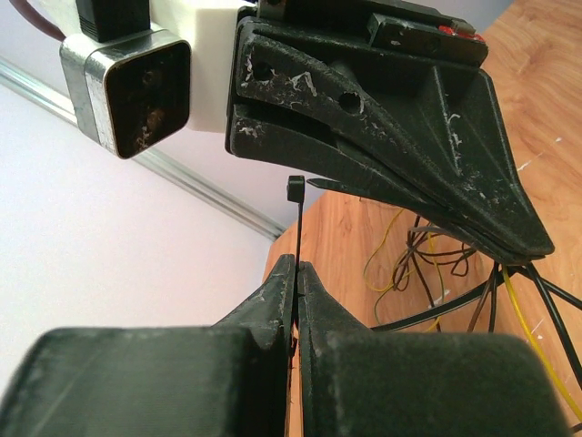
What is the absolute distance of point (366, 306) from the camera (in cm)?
41.1

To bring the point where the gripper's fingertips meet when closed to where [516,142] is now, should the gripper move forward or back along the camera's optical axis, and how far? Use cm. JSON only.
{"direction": "forward", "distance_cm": 19.2}

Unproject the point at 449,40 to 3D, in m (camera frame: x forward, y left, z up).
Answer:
(0.137, -0.060, 0.071)

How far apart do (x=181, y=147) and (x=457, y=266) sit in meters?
0.657

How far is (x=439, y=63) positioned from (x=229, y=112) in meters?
0.087

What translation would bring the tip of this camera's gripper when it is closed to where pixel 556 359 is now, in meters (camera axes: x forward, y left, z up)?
(0.069, -0.163, -0.067)

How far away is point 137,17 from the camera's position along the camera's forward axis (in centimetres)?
12.6

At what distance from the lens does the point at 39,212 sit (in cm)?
60.4

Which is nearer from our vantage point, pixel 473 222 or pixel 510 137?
pixel 473 222

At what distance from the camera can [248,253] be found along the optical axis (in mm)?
828

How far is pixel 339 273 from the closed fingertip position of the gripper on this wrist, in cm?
36.2

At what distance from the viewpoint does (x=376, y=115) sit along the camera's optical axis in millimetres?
120

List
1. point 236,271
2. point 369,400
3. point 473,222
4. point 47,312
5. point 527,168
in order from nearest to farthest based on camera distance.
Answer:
point 369,400, point 473,222, point 527,168, point 47,312, point 236,271

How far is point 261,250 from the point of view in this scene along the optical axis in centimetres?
85.8

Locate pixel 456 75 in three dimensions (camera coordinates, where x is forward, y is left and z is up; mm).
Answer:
(143, -65, 60)

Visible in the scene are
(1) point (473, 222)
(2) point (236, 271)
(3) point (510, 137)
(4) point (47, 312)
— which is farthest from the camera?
(2) point (236, 271)

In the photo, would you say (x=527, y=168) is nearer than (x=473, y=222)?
No

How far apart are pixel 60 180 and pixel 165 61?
2.163 feet

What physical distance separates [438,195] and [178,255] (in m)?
0.663

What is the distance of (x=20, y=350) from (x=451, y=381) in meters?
0.616

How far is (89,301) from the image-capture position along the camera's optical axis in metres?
0.565

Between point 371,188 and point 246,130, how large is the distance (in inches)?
2.13

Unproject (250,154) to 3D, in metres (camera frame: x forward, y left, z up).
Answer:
(0.149, 0.019, 0.028)

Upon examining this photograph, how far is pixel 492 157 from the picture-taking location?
0.435ft

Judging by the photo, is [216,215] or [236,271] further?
[216,215]

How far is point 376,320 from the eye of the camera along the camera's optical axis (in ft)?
1.257

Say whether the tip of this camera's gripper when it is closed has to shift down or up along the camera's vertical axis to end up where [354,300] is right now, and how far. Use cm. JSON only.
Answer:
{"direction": "down", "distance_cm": 7.9}
